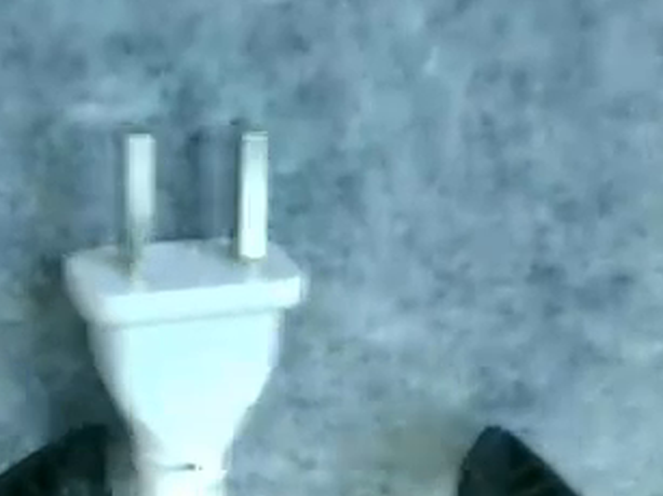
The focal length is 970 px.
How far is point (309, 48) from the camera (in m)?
0.110
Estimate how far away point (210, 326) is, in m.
0.114
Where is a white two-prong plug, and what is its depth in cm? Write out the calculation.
Location: (186, 315)
Opposite edges: (98, 367), (281, 319)
Size in pixels = sqrt((281 - 98)^2 + (367 - 319)^2) = 189 px
True size ≈ 2.3 cm
Distance = focal length * true size / size in pixels = 970 * 2.3 / 189 = 11.8 cm
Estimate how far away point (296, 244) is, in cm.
11.8
